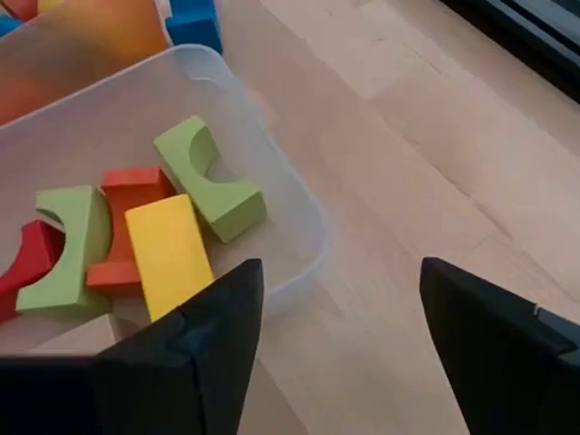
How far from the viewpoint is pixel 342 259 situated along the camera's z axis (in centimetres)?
21.1

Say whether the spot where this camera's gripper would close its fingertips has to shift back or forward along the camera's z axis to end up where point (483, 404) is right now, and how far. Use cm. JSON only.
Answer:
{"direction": "back", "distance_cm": 3.1}

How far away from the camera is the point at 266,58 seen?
0.900 feet

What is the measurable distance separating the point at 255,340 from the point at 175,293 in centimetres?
9.0

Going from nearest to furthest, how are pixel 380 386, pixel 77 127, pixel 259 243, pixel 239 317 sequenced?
pixel 239 317 < pixel 380 386 < pixel 259 243 < pixel 77 127

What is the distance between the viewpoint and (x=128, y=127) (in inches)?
10.15

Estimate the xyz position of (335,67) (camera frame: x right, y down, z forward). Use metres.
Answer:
(0.031, -0.102, 0.266)

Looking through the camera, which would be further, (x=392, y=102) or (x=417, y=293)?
(x=392, y=102)

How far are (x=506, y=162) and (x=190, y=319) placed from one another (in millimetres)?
219

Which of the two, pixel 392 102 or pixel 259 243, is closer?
pixel 259 243

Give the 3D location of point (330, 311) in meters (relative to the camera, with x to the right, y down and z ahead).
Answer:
(0.021, 0.048, 0.201)

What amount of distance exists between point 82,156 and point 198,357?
0.23 metres

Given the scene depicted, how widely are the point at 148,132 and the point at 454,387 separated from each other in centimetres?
22.9

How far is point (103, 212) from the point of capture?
208 mm

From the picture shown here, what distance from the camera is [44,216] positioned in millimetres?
235

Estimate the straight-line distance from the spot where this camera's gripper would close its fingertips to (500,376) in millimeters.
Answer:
45

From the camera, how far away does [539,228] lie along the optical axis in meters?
0.21

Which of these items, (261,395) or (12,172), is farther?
(12,172)

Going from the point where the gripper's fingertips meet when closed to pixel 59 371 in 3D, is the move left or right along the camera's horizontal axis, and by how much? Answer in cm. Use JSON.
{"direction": "left", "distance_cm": 3.6}

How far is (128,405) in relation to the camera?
0.138ft

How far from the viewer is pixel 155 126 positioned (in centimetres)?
25.6

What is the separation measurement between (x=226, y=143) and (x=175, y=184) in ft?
0.13

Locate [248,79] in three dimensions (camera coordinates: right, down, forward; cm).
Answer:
(-2.8, -9.4, 26.8)

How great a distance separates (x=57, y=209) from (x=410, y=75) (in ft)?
0.73

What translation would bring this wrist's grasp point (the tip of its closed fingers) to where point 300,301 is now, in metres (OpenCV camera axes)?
(-0.010, 0.025, 0.096)

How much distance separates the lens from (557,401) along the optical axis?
0.188 feet

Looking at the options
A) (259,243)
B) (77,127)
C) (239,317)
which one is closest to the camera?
(239,317)
